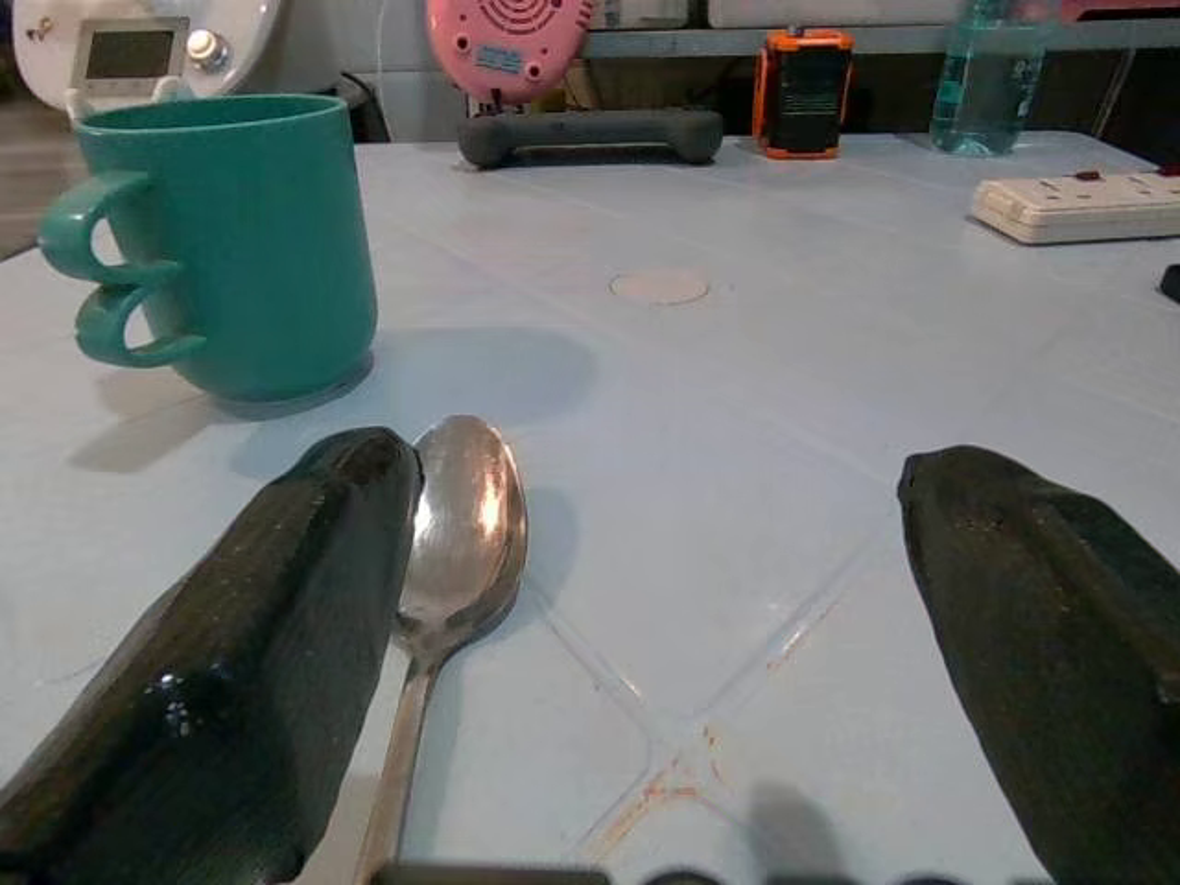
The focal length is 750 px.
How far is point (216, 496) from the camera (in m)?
0.224
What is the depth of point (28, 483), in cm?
23.2
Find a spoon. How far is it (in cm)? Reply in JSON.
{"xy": [465, 566], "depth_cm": 17.6}
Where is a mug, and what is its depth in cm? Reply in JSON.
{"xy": [227, 198], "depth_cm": 21.7}
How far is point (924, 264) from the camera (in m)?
0.391
